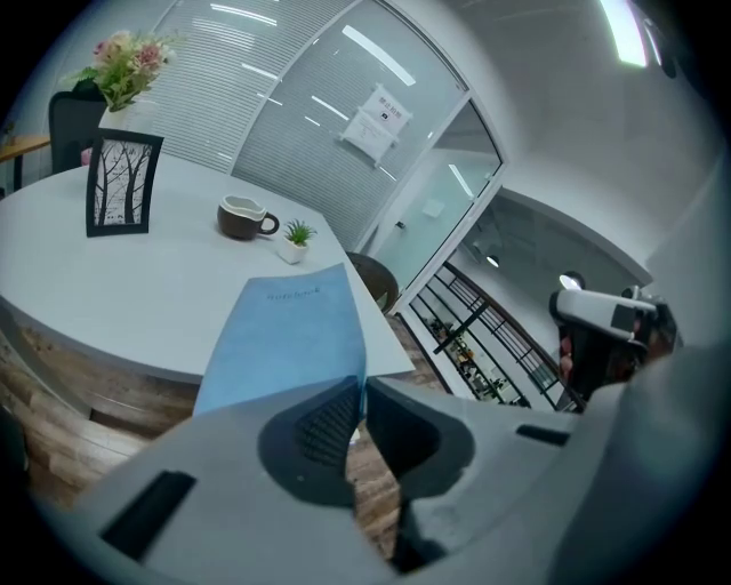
Point 426,354 lies at roughly 1.8 metres from the camera.
Point 424,344 lies at roughly 1.9 metres from the camera.
Point 291,218 lies at roughly 0.6 metres from the camera.
Point 492,249 lies at roughly 4.2 metres from the camera.
Point 404,327 lies at roughly 2.1 metres from the camera.
